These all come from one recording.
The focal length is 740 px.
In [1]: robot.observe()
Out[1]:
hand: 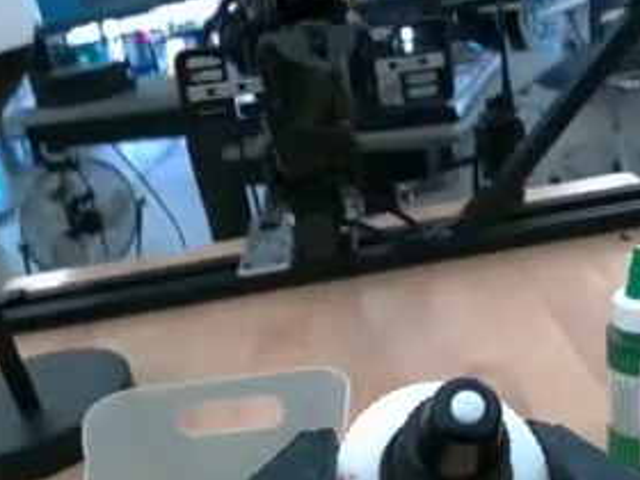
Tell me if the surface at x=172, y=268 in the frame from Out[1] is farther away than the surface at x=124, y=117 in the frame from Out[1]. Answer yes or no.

no

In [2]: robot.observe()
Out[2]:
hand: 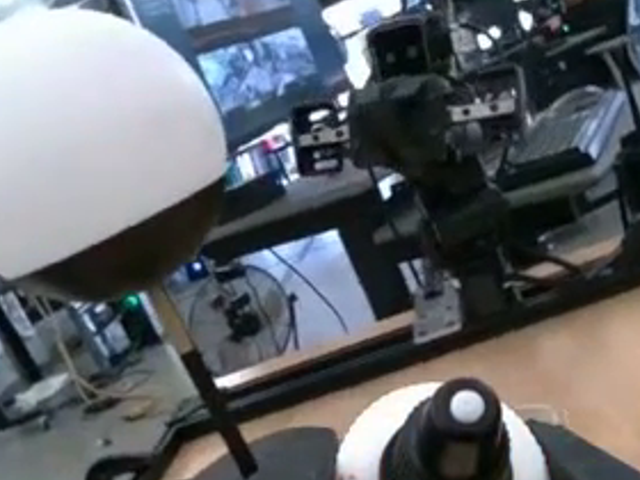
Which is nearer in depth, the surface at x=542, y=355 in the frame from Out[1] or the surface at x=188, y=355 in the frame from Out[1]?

the surface at x=542, y=355 in the frame from Out[1]

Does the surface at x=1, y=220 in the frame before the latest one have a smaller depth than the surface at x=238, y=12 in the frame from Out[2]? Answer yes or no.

no

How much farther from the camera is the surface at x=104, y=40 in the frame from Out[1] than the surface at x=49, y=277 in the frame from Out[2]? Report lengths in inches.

33.3 in

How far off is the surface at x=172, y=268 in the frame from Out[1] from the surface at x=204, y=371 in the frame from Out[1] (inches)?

8.9 in

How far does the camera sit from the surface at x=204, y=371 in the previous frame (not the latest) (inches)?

22.8 in

